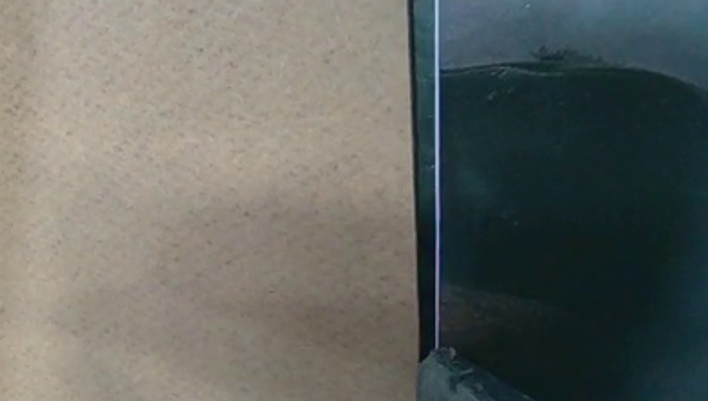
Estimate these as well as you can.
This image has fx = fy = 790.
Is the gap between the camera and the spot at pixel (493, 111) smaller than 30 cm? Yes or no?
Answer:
yes
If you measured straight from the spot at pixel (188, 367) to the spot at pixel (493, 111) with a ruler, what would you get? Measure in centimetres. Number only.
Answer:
8.3
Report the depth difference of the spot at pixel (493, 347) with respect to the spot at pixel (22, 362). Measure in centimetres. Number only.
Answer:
-3.2
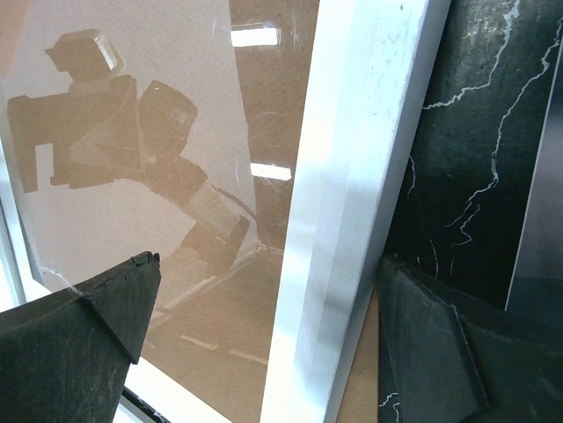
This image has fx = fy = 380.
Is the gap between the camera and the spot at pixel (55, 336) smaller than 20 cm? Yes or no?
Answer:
yes
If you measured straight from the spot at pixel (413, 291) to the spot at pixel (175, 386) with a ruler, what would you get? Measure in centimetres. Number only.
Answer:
22.5
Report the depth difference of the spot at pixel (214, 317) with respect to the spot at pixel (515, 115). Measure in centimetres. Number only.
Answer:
10.6
